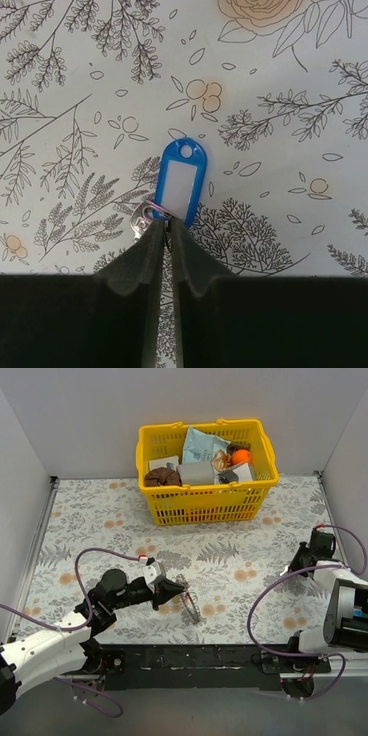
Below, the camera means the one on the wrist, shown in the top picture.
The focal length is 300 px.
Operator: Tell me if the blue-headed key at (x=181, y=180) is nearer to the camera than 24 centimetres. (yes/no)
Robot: yes
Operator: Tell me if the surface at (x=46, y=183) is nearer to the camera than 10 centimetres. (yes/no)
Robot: no
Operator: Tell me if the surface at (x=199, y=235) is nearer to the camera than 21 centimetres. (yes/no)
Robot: yes
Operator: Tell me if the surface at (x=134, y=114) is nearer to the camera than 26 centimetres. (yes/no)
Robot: yes
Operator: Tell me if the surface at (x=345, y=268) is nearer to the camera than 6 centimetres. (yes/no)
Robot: no
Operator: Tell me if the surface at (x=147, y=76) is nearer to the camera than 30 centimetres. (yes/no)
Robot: yes
